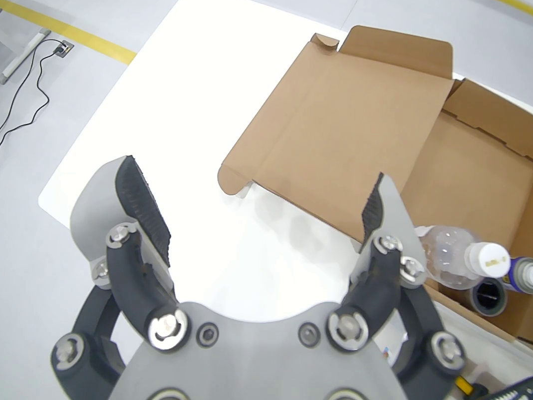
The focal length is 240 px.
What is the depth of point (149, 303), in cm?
6.8
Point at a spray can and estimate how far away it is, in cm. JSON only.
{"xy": [519, 276], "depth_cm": 26.6}
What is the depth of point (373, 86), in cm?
41.2
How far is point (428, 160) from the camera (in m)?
0.41
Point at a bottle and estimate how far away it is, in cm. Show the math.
Pixel: (459, 260)
Endpoints: (462, 228), (462, 289)
Size in pixels = 289 - 228 = 61 px
Physical size ~ 6.2 cm
Distance = focal length * physical size / size in pixels = 240 * 6.2 / 61 = 24.4 cm
